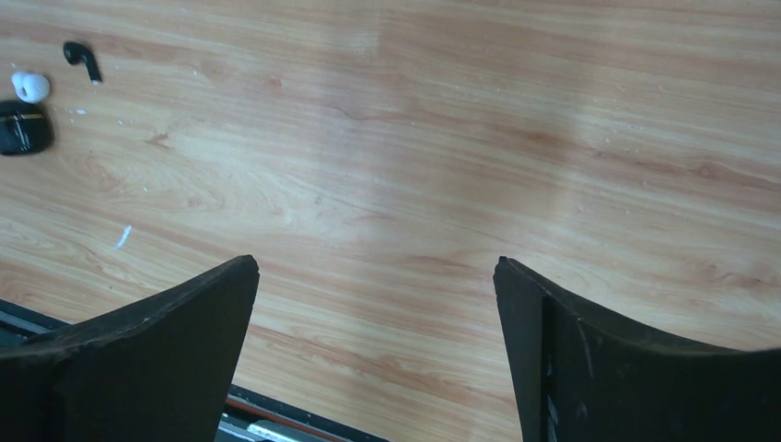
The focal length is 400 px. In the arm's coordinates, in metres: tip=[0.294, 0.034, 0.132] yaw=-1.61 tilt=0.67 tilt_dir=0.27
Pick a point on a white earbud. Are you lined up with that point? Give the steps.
White earbud: at (30, 83)
Going straight down, the gripper lands at: (422, 202)
Error right in the image ≈ -0.307 m
Error up in the image ≈ 0.084 m
Image right, in the arm's axes = (cos(yaw), sin(yaw)) = (cos(-1.61), sin(-1.61)) = (-0.039, -0.999)
Image up, in the arm's axes = (-sin(yaw), cos(yaw)) = (0.999, -0.039)
Move = error right · image right + error up · image up = -0.307 · (-0.039, -0.999) + 0.084 · (0.999, -0.039) = (0.096, 0.303) m
Target = tip + move = (0.294, 0.034) + (0.096, 0.303) = (0.390, 0.337) m
Length of the move = √(0.096² + 0.303²) = 0.318 m
Lined up (within 0.02 m)? 0.318 ≥ 0.02, so no
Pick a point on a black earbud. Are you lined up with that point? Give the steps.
Black earbud: at (76, 52)
Going straight down, the gripper lands at: (422, 202)
Error right in the image ≈ -0.260 m
Error up in the image ≈ 0.105 m
Image right, in the arm's axes = (cos(yaw), sin(yaw)) = (cos(-1.61), sin(-1.61)) = (-0.039, -0.999)
Image up, in the arm's axes = (-sin(yaw), cos(yaw)) = (0.999, -0.039)
Move = error right · image right + error up · image up = -0.260 · (-0.039, -0.999) + 0.105 · (0.999, -0.039) = (0.115, 0.256) m
Target = tip + move = (0.294, 0.034) + (0.115, 0.256) = (0.409, 0.290) m
Length of the move = √(0.115² + 0.256²) = 0.281 m
Lined up (within 0.02 m)? 0.281 ≥ 0.02, so no
